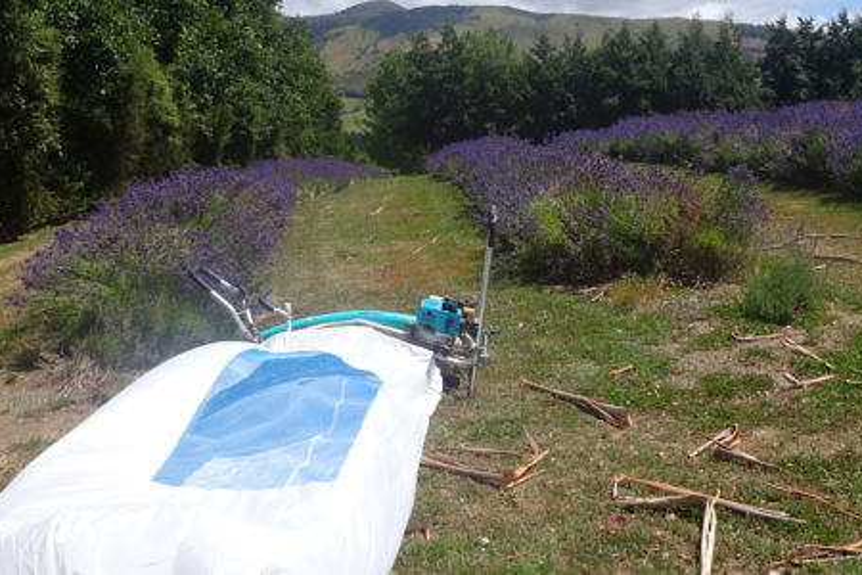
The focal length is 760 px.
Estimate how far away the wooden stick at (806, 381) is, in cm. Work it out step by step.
Edges: (782, 376), (837, 376)
True size ≈ 34.3 cm
Size in pixels = 837 - 782 = 55 px
Distance = focal length × true size / size in pixels = 760 × 34.3 / 55 = 474.0 cm
